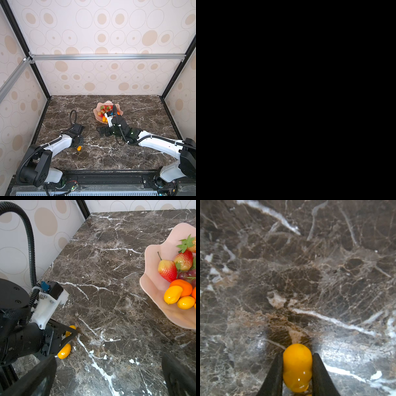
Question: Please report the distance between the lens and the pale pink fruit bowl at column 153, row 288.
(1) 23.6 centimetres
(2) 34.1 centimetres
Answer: (1)

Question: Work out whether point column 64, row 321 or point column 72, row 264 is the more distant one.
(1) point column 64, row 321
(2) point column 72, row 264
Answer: (2)

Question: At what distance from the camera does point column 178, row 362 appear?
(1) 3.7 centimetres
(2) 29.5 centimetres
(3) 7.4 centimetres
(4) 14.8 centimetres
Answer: (3)

